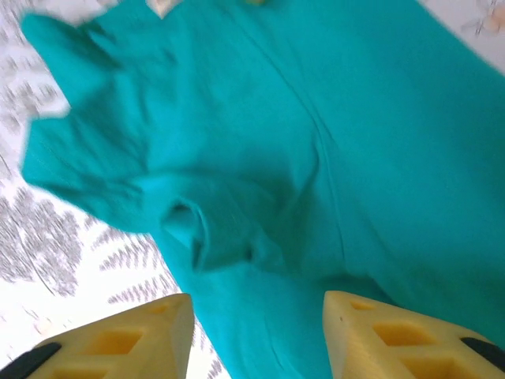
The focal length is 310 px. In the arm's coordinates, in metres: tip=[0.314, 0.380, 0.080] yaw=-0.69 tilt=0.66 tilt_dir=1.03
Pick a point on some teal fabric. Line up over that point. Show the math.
Teal fabric: pixel (302, 149)
Going straight down, the gripper lands at: (269, 288)
Offset right in the picture ≈ 0.018 m
Offset up in the picture ≈ 0.067 m
Picture right, in the arm's axes = (cos(yaw), sin(yaw)) = (cos(-0.69), sin(-0.69)) = (0.771, -0.637)
Picture up, in the arm's axes = (-sin(yaw), cos(yaw)) = (0.637, 0.771)
Move = offset right × picture right + offset up × picture up = 0.018 × (0.771, -0.637) + 0.067 × (0.637, 0.771) = (0.057, 0.040) m
Target = tip + move = (0.314, 0.380) + (0.057, 0.040) = (0.371, 0.420) m
Length of the move = √(0.057² + 0.040²) = 0.070 m
Lined up before the move (within 0.02 m)? 0.070 ≥ 0.02, so no
